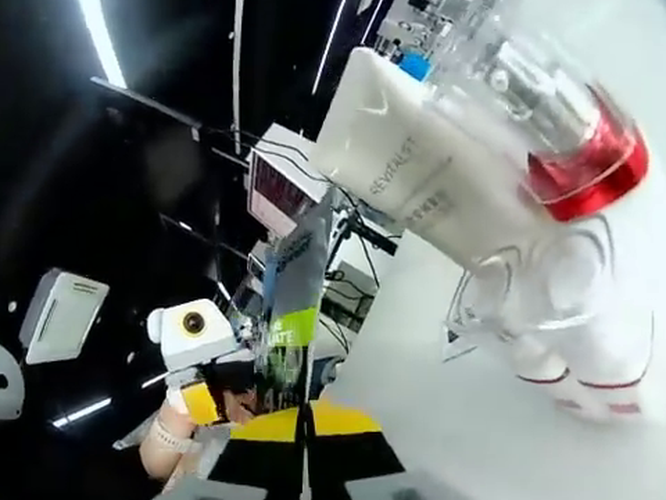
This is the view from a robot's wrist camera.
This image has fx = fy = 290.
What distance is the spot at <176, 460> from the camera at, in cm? 26.1 centimetres
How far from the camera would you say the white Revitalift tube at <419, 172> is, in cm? 8.5 centimetres
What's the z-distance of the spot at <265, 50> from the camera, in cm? 307.6 centimetres
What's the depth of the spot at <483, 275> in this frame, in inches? 3.3 inches
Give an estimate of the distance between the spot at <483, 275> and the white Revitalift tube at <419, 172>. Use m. 0.037 metres
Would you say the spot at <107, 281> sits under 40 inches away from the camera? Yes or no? no
